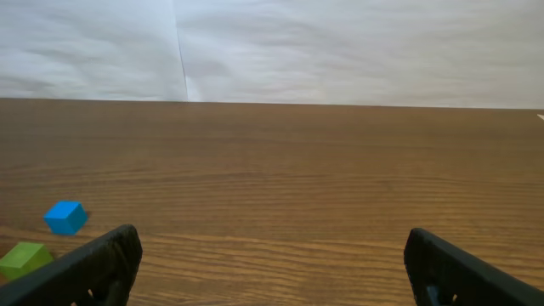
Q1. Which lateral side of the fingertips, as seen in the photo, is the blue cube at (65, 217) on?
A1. left

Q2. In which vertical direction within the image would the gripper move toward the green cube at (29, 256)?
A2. down

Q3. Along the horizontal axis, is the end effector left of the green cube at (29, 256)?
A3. no

